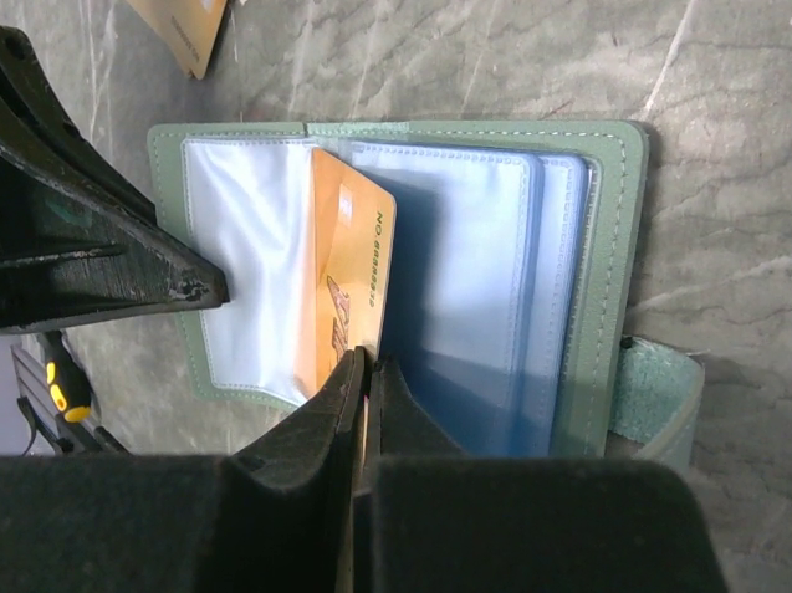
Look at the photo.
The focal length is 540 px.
Looking at the picture, are the fingertips to the right or to the left of the wallet @ (629, 388)? Return JSON.
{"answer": "left"}
Which way along the image's horizontal axis does the wallet @ (629, 388) need to go to meet the orange-gold card @ (351, 233)? Reply with left or right. Return JSON.
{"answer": "left"}
The orange-gold card @ (351, 233) won't move. To reach it, does the wallet @ (629, 388) go up or down in the image? Return JSON.
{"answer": "up"}
